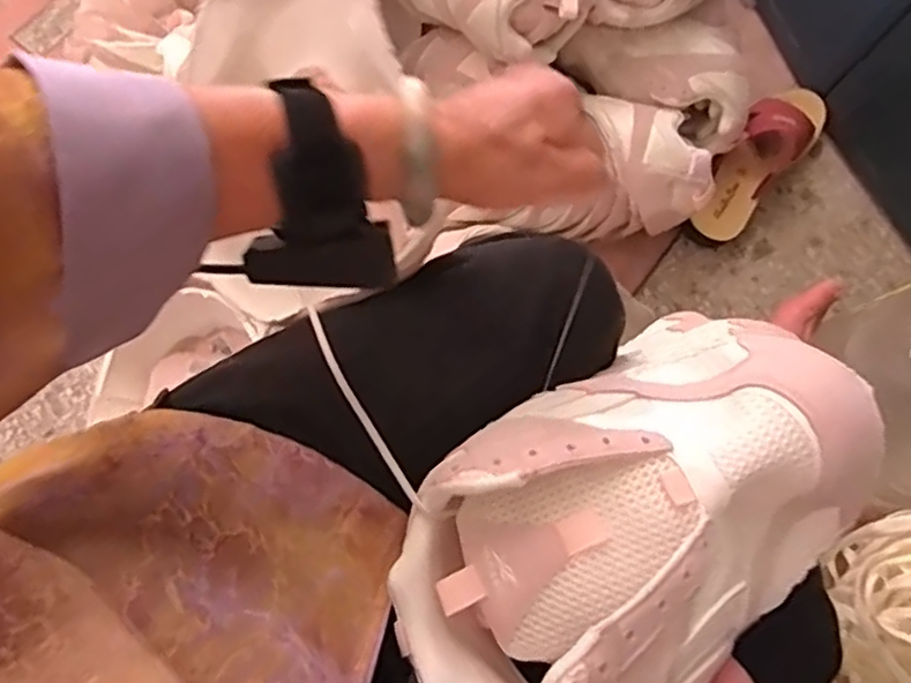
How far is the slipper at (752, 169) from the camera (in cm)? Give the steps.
Edges: (814, 92), (694, 234)
Real size parallel to the image plane ≈ 21.7 cm
Size in the image = √((814 − 694)² + (234 − 92)²) = 186 px
Focal length ≈ 720 px
Depth = focal length × real size / size in the image = 720 × 21.7 / 186 = 84.0 cm
